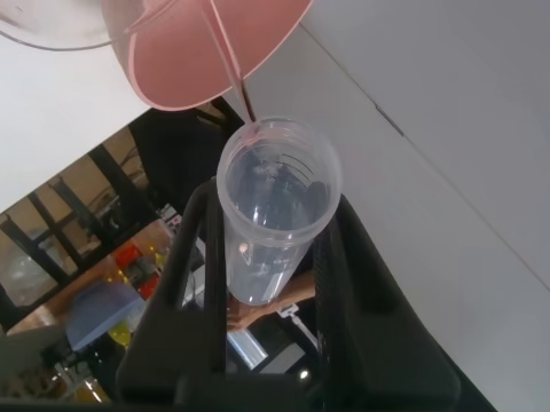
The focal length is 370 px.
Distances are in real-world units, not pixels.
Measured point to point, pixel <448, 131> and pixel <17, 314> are 0.911 meters apart.
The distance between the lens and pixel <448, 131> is 0.369 meters.
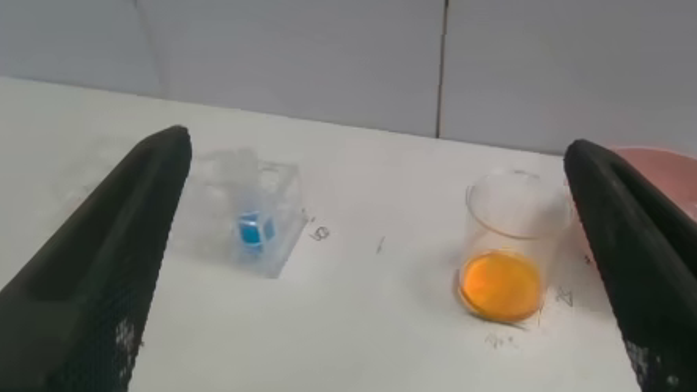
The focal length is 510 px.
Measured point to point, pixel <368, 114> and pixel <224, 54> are 0.205 meters apart.
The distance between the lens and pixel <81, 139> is 0.700 meters.
